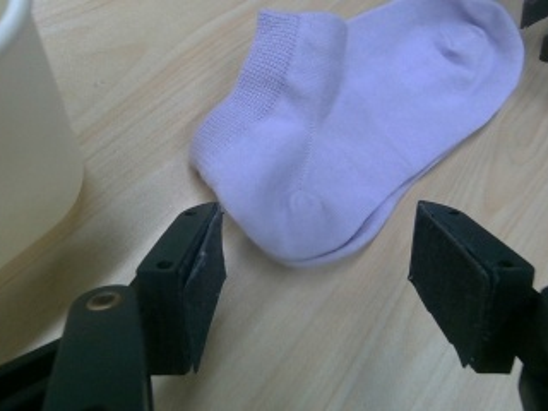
Q1. Tell me the distance from the viewpoint to the sock at 322,172. Answer in m. Format: JSON
A1. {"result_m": 0.150}

Q2. At what distance from the camera does point 345,165 appear in m? Format: JSON
A2. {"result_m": 0.154}

Q3. For this image, determine the depth of point 399,348. Answer in m. Format: JSON
A3. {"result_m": 0.138}

Q4. Check: point 432,33 nearer than 0.1 m to camera? Format: JSON
A4. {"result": false}

Q5. Depth comparison between point 41,178 and point 384,358: which is farther? Format: JSON
A5. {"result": "point 384,358"}

Q6. Estimate how far from the lens point 55,119 is. Answer in m. Format: JSON
A6. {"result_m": 0.094}

